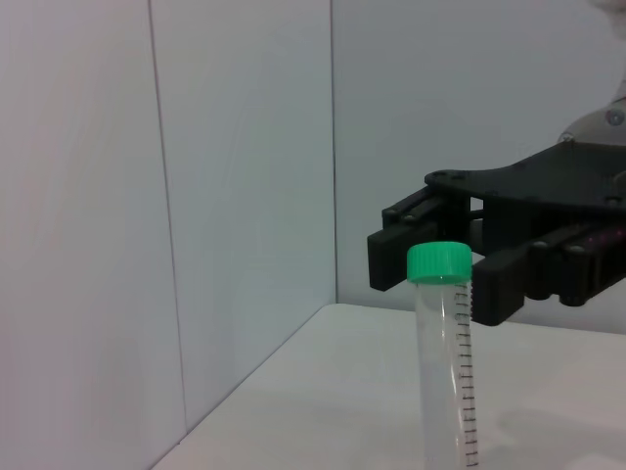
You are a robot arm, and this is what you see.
> please estimate depth for the spot at (x=143, y=413)
In centimetres, please.
47.6
> Farther one, the spot at (x=536, y=330) or the spot at (x=100, y=358)?
spot at (x=536, y=330)
> Okay, how far behind the spot at (x=274, y=447) does the spot at (x=505, y=65) sit (centimetres)?
19.6
